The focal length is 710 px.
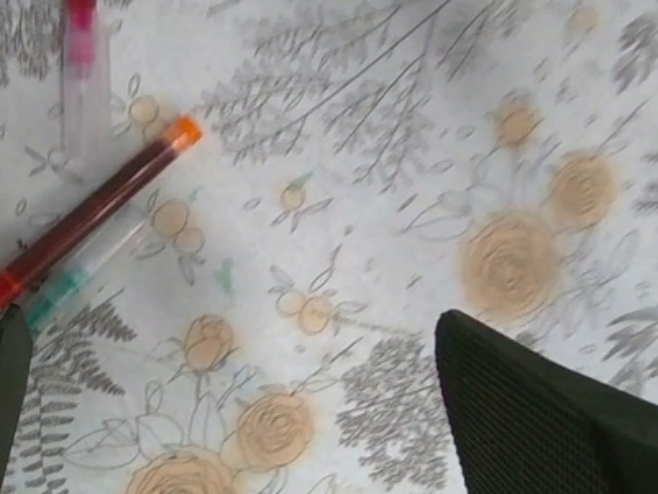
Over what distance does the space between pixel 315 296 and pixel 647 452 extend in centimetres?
17.7

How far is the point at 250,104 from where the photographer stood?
0.239m

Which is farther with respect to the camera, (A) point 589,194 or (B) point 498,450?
(A) point 589,194

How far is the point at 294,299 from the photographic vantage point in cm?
24.8

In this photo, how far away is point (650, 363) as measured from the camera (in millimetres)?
298

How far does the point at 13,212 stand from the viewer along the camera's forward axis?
216mm

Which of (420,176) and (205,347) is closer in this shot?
(205,347)

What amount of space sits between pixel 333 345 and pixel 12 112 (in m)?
0.135

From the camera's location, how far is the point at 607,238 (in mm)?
288

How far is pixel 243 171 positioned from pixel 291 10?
2.28 inches

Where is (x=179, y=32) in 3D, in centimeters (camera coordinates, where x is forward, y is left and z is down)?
(22.9, 5.0, -7.2)

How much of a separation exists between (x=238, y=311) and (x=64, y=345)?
0.194 ft

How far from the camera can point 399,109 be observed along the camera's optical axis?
0.842 ft

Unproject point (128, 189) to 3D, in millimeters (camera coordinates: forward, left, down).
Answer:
(219, 64, -18)

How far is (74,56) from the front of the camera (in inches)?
8.31

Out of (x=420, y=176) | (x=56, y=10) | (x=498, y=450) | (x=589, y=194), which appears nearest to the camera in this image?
(x=498, y=450)

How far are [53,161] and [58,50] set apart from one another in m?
0.036

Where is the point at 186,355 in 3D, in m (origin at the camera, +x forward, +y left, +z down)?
(0.237, 0.049, 0.037)

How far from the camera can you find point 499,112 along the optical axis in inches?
10.62

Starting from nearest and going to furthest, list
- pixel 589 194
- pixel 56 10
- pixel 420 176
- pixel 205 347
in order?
pixel 56 10 → pixel 205 347 → pixel 420 176 → pixel 589 194

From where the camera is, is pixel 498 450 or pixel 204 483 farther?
pixel 204 483

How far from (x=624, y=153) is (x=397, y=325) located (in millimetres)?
113

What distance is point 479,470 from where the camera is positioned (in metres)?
0.126
